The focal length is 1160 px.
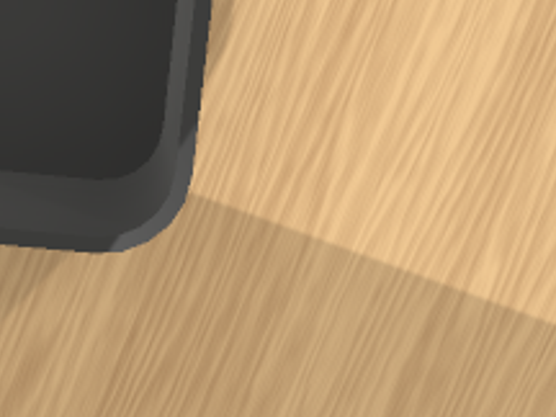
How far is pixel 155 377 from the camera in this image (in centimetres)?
30.8

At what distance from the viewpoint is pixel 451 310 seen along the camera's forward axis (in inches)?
12.39

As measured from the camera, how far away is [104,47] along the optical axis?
28.2 centimetres

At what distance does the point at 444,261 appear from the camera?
0.31m

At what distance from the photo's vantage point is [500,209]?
0.31 meters
